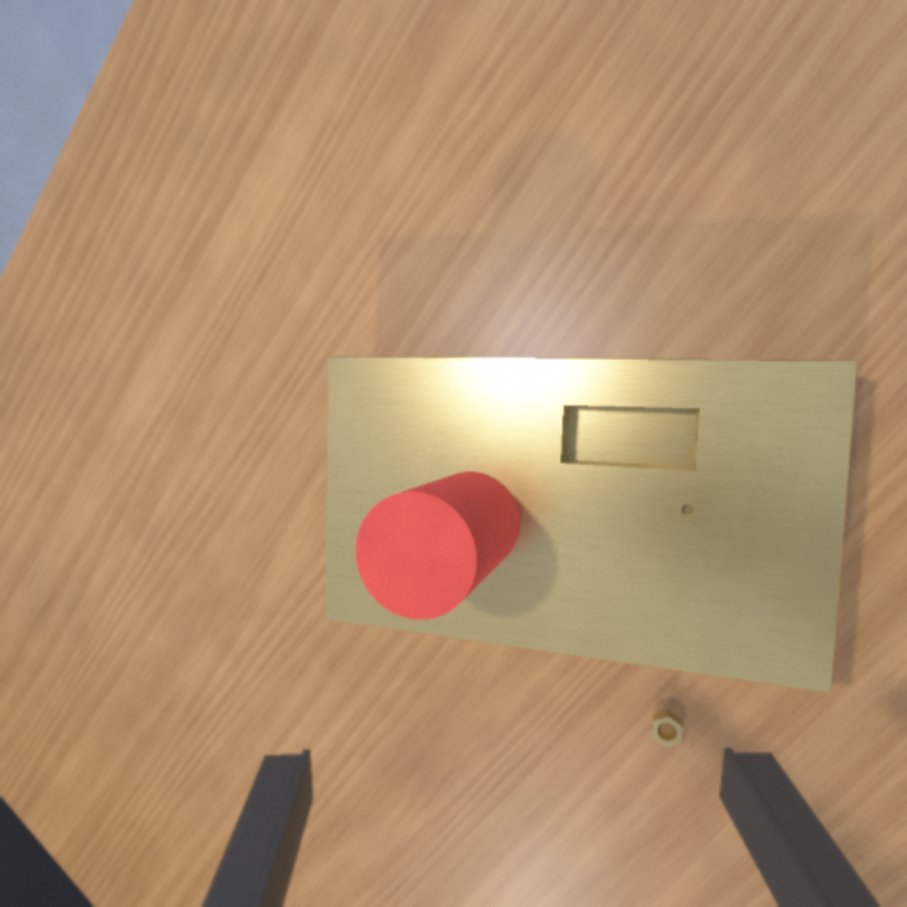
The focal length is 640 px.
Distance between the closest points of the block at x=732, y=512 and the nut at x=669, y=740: 39 mm
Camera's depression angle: 72°
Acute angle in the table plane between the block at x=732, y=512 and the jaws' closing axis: 2°
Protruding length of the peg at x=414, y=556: 67 mm
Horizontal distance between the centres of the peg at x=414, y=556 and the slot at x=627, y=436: 72 mm
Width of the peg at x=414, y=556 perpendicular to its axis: 42 mm
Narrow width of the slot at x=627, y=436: 23 mm
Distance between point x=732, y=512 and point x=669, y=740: 123 mm
